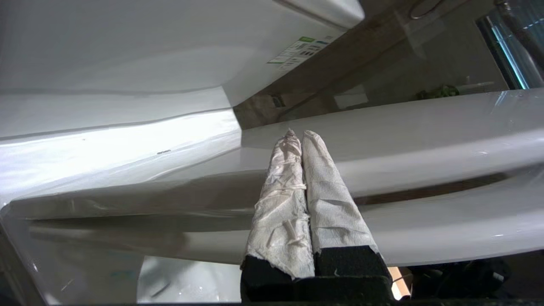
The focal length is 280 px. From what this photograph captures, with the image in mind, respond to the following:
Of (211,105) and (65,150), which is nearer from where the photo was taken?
(65,150)

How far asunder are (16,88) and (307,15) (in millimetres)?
293

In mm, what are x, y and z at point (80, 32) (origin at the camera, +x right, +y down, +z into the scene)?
(-140, -93, 198)

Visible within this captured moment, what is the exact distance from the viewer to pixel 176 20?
0.761 feet

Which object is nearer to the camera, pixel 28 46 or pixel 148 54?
pixel 28 46

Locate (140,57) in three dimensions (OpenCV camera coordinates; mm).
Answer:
(-127, -97, 262)

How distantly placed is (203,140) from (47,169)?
0.743 feet

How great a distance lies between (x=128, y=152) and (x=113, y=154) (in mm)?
20

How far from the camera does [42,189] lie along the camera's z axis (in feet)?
1.003

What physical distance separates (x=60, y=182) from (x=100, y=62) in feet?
0.545

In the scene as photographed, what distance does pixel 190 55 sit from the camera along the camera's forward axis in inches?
11.79

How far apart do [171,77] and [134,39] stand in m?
0.097

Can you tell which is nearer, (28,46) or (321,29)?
(28,46)

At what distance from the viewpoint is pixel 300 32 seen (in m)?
0.356

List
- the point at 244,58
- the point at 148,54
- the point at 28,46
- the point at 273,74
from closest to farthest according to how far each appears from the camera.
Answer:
the point at 28,46 → the point at 148,54 → the point at 244,58 → the point at 273,74

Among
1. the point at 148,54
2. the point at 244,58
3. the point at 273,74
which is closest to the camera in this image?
the point at 148,54

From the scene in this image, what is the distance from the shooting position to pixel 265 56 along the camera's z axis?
15.27 inches

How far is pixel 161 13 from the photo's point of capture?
216mm

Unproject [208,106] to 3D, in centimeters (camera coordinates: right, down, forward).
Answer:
(-11.7, -9.5, 50.1)

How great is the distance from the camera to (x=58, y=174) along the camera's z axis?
1.051 ft

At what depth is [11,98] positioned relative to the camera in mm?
233

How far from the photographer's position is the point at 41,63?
0.210 metres

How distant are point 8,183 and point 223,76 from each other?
276mm
